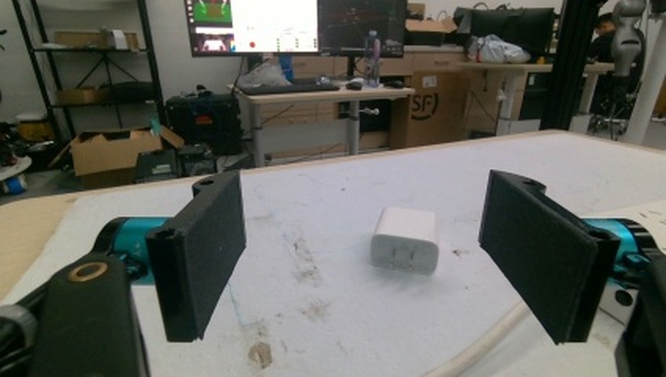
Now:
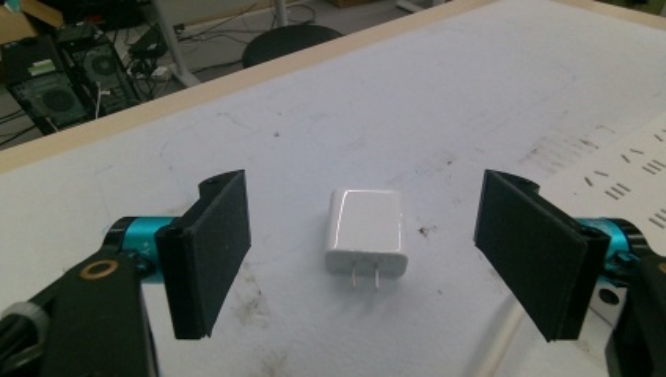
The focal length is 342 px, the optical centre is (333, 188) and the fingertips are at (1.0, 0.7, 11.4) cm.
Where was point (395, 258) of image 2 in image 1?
[428, 247]
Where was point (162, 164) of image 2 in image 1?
[254, 194]
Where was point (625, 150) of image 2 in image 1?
[644, 210]
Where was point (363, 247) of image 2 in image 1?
[401, 234]
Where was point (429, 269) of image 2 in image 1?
[459, 274]
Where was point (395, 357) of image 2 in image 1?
[421, 319]
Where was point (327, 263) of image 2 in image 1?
[372, 252]
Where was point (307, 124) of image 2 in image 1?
[367, 186]
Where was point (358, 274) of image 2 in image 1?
[397, 264]
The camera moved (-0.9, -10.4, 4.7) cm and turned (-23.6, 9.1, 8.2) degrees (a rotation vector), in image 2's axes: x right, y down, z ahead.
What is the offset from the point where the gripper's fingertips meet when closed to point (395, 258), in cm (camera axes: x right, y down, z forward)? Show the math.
Same point in image 1: (428, 247)
Lens distortion: small
Corrected for the turn = (428, 247) rotated by (23.6, -9.1, -8.2) degrees = (369, 94)
Parallax in y = 94 - 258 = -164 px
Pixels from centre = 94 - 188 = -94 px
Depth = (focal length * move down - pixels from centre * move ahead) / parallax = (342 * (-10.4) - (-94) * 4.7) / (-164) = (-3556.8 - (-441.8)) / (-164) = -3115 / (-164) = 19.0 cm
Right of the camera = (x - centre x) * depth / focal length = (395 - 333) * 19.0 / 342 = 3.4 cm
Down from the camera = (y - centre y) * depth / focal length = (258 - 188) * 19.0 / 342 = 3.9 cm
From the fingertips = (right, down, depth) - fingertips = (3.4, 3.9, 19.0) - (1.0, 0.7, 11.4) = (2.4, 3.2, 7.6) cm
Would the fingertips close on that exact spot? no
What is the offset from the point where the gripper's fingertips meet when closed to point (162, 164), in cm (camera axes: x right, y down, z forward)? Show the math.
Same point in image 1: (254, 194)
Lens distortion: small
Corrected for the turn = (254, 194) rotated by (23.6, -9.1, -8.2) degrees = (176, 60)
Parallax in y = 60 - 164 = -104 px
Pixels from centre = 60 - 188 = -128 px
Depth = (focal length * move down - pixels from centre * move ahead) / parallax = (342 * (-10.4) - (-128) * 4.7) / (-104) = (-3556.8 - (-601.6)) / (-104) = -2955.2 / (-104) = 28.4 cm
Right of the camera = (x - centre x) * depth / focal length = (162 - 333) * 28.4 / 342 = -14.2 cm
Down from the camera = (y - centre y) * depth / focal length = (164 - 188) * 28.4 / 342 = -2.0 cm
From the fingertips = (right, down, depth) - fingertips = (-14.2, -2.0, 28.4) - (1.0, 0.7, 11.4) = (-15.2, -2.7, 17.0) cm
Would the fingertips close on that exact spot? no
